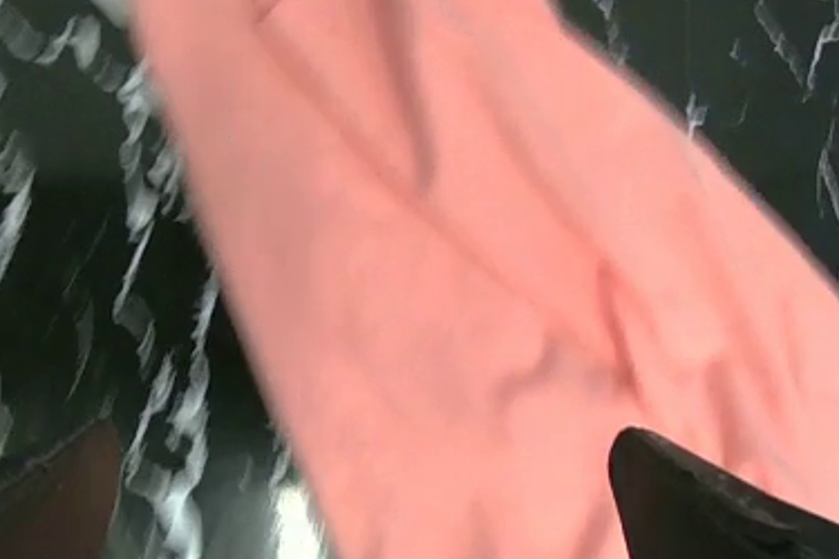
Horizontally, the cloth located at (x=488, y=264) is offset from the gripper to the right.
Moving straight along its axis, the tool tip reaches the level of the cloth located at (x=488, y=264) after 0.147 m.
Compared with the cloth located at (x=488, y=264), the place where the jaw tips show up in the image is lower.
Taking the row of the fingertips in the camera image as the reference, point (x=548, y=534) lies below it.
